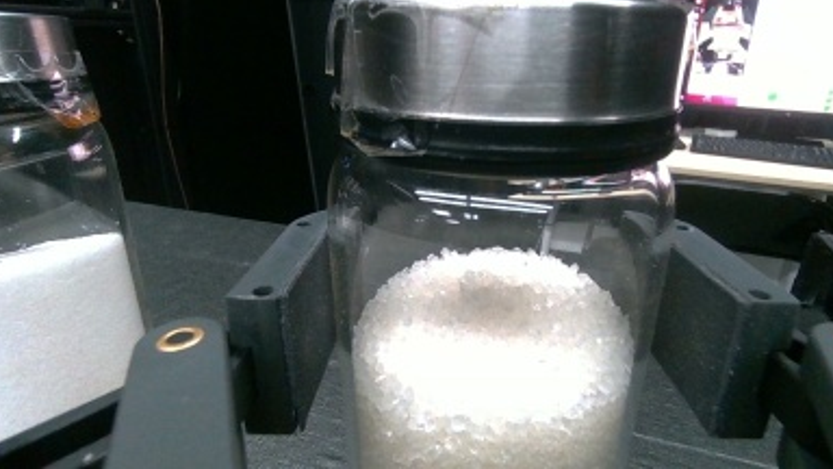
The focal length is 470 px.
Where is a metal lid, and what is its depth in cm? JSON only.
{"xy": [33, 53], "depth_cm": 10.7}
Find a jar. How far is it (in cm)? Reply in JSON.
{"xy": [66, 322], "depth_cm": 12.2}
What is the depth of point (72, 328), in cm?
12.3
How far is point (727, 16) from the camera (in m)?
1.55
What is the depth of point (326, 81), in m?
1.58
